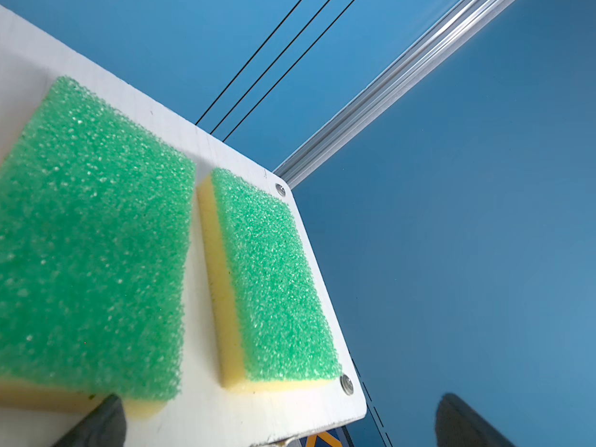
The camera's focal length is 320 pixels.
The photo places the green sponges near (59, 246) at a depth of 94 millimetres.
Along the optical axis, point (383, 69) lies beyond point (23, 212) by 545 millimetres.
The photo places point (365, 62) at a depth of 599 millimetres.
